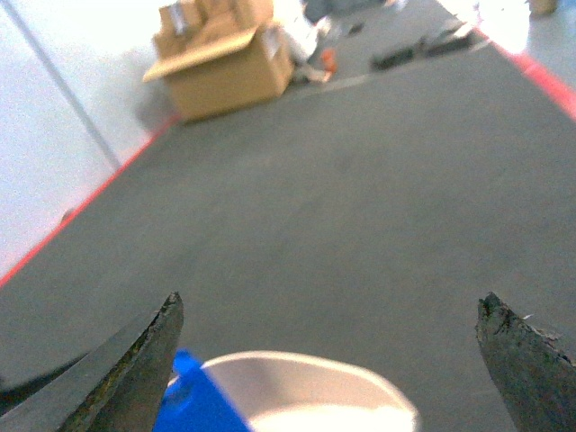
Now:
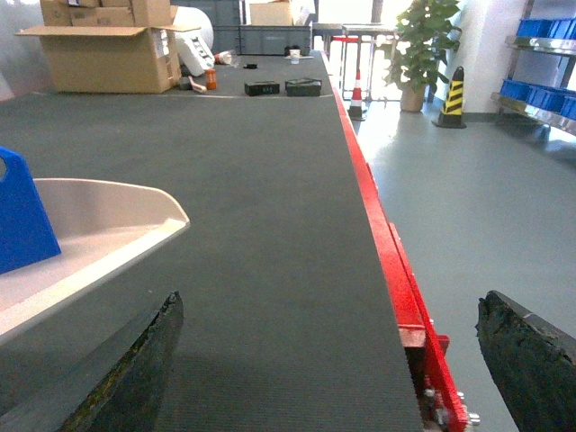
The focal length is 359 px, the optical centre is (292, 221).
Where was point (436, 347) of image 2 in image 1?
out of view
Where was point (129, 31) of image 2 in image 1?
[240, 40]
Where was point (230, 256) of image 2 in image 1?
hidden
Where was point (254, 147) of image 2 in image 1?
[442, 152]
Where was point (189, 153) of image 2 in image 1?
[366, 179]
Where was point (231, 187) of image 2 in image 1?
[457, 229]
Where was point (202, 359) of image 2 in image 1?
out of view
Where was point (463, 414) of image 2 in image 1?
out of view
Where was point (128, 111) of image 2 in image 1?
[262, 129]
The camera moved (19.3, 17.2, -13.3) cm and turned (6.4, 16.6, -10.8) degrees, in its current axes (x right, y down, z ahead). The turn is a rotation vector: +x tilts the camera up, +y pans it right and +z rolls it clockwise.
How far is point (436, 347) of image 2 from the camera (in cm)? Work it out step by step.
Match in image 1: out of view, so can't triangulate
Estimated depth: about 34.2 cm
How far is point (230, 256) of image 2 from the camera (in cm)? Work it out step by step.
Match in image 1: hidden, so can't triangulate
Estimated depth: about 49.1 cm
